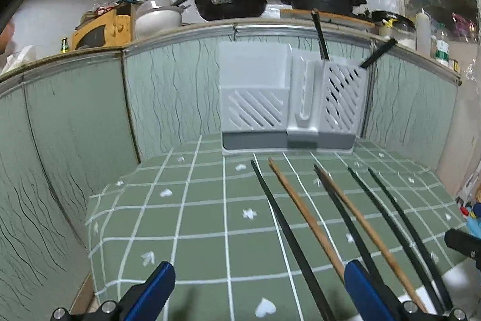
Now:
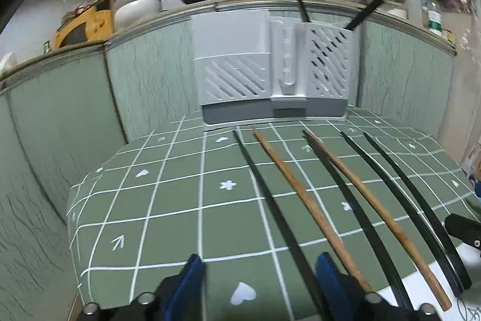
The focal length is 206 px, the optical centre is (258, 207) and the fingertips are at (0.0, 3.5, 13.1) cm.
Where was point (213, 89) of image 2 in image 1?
[234, 118]
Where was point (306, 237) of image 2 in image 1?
[316, 263]
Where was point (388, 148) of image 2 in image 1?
[389, 183]
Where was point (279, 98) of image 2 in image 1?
[294, 131]
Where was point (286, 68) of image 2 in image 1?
[302, 102]
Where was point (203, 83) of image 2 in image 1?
[225, 111]
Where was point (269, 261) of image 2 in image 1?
[286, 282]
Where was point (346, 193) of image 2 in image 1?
[350, 226]
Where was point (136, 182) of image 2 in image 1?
[161, 201]
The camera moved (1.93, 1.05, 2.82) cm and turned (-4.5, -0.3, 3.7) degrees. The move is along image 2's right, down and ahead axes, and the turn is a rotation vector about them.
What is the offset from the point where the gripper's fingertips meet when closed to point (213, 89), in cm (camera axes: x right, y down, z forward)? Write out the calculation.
In image 1: (234, 118)
Lens distortion: too large to triangulate
Depth ≈ 24.9 cm
Right of the camera ≈ -6.2 cm
Down from the camera ≈ -16.3 cm
From the fingertips = (right, down, depth) − fingertips = (-6.2, -16.3, 24.9) − (0.0, 3.5, 13.1) = (-6.2, -19.8, 11.8) cm
Would closing now pinch that exact spot? no
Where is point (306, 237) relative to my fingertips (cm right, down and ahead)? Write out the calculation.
In image 1: (316, 263)
Lens distortion: too large to triangulate
Depth ≈ 14.1 cm
Right of the camera = (x − centre x) × depth ÷ focal length = (306 − 258) × 14.1 ÷ 206 = 3.3 cm
Down from the camera = (y − centre y) × depth ÷ focal length = (237 − 207) × 14.1 ÷ 206 = 2.1 cm
From the fingertips = (right, down, depth) − fingertips = (3.3, 2.1, 14.1) − (0.0, 3.5, 13.1) = (3.3, -1.4, 1.0) cm
Would closing now pinch that exact spot? maybe
